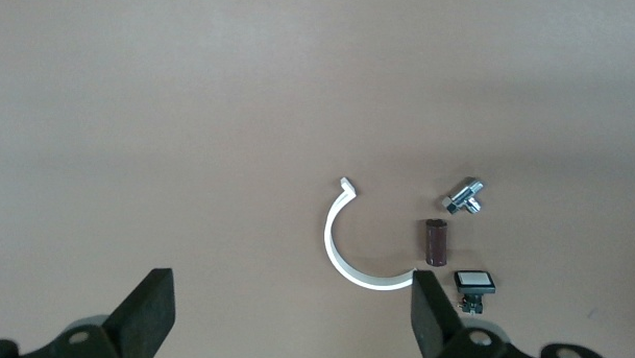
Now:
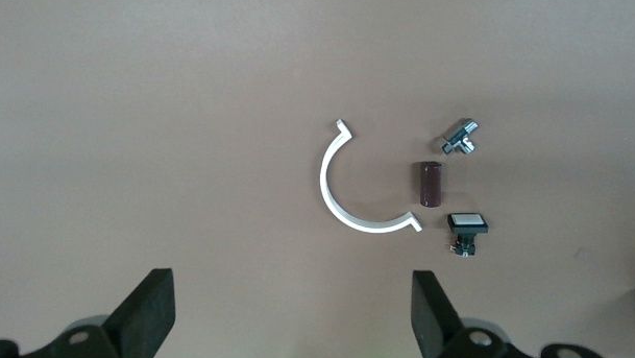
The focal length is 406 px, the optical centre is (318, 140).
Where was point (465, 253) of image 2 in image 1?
[472, 311]
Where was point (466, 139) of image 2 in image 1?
[472, 199]
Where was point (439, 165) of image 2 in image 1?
[444, 224]
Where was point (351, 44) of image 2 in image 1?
[355, 104]
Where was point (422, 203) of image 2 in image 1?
[428, 260]
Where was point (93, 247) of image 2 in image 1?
[102, 298]
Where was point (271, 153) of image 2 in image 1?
[276, 210]
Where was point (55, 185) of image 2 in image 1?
[66, 237]
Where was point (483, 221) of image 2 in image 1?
[490, 281]
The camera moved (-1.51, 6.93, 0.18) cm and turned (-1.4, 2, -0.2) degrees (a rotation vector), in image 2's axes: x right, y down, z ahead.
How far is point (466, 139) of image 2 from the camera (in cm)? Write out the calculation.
Match in image 1: (472, 199)
Lens distortion: small
Without the rotation = (472, 199) rotated by (1.4, -2, 0.2) degrees = (455, 189)
Shift in y = 189 - 139 = 50 px
Pixels from centre = 189 - 140 = 49 px
Depth = (focal length · move down - pixels from centre · move ahead) / shift = (406 · 6.93 - 49 · 0.18) / 50 = (2813.58 - 8.82) / 50 = 2804.76 / 50 = 56.1 cm
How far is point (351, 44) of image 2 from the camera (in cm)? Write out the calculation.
Match in image 1: (355, 104)
Lens distortion: small
Without the rotation = (355, 104) rotated by (1.4, -2, 0.2) degrees = (341, 94)
Shift in y = 94 - 44 = 50 px
Pixels from centre = 94 - 140 = -46 px
Depth = (focal length · move down - pixels from centre · move ahead) / shift = (406 · 6.93 - (-46) · 0.18) / 50 = (2813.58 - (-8.28)) / 50 = 2821.86 / 50 = 56.4 cm
